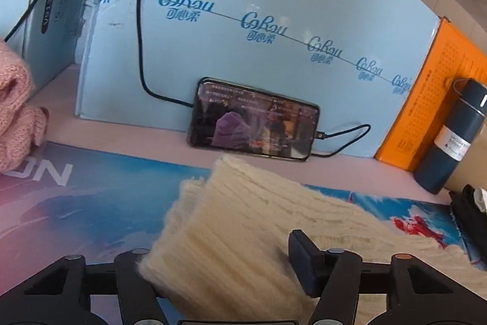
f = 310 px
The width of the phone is 2.9 in.
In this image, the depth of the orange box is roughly 18.5 in.
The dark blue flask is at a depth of 17.8 in.
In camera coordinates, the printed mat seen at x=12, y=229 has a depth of 6.1 in.
